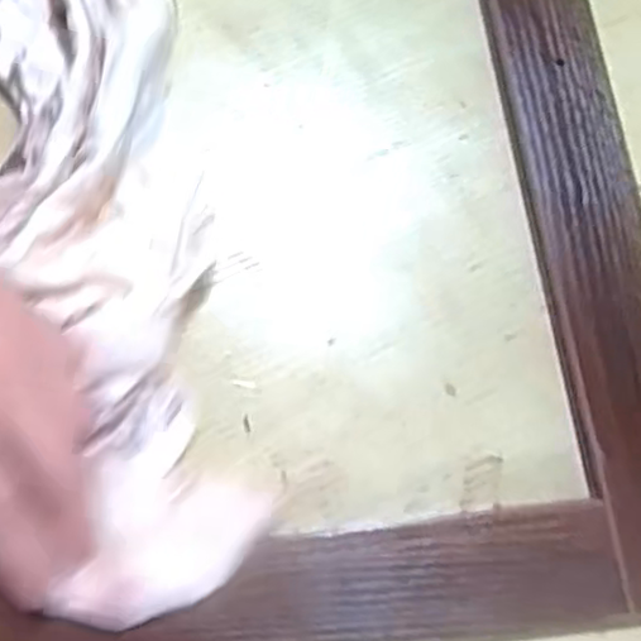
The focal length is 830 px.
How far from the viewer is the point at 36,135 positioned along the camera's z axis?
0.342 m

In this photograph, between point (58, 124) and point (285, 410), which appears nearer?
point (58, 124)

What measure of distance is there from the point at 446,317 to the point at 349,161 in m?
0.084

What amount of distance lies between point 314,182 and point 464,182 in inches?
2.74

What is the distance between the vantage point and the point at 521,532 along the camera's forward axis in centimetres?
36.9

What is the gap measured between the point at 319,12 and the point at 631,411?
9.05 inches

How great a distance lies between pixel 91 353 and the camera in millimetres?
336

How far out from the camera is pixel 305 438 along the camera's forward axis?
1.238ft

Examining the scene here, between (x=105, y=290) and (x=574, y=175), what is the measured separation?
21.5 cm

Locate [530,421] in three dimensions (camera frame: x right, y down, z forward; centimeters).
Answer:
(8.8, 4.1, 38.7)

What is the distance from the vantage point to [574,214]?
1.270 ft

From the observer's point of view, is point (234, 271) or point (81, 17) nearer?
point (81, 17)

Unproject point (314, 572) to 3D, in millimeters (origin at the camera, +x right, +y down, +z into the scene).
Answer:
(-5, 99, 357)

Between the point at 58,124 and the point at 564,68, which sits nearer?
the point at 58,124

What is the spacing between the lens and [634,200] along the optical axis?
1.285 feet

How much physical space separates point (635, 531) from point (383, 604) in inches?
4.31

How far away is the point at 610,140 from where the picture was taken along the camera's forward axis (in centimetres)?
39.1

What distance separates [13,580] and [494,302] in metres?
0.233

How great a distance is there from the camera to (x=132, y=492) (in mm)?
337

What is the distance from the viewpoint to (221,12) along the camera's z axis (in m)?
0.392

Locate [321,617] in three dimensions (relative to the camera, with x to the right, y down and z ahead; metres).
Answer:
(-0.002, 0.116, 0.355)
